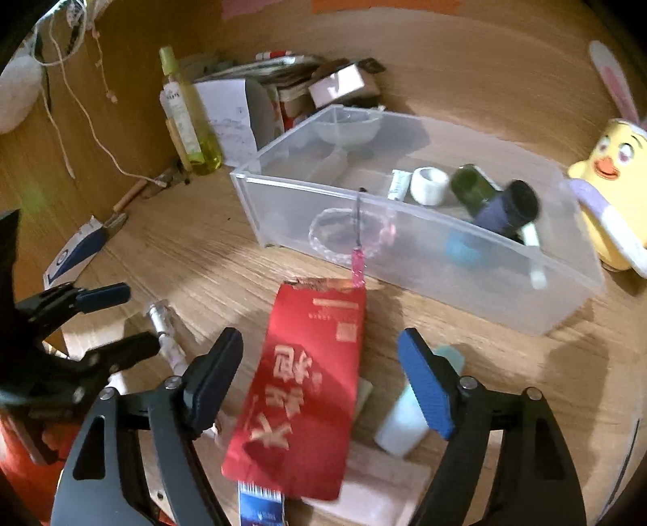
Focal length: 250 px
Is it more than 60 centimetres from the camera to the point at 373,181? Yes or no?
No
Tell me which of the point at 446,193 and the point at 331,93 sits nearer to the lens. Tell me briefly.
The point at 446,193 is closer.
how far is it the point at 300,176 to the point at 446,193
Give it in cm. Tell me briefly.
Straight line: 14.2 centimetres.
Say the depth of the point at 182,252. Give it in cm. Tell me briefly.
23.3 centimetres.
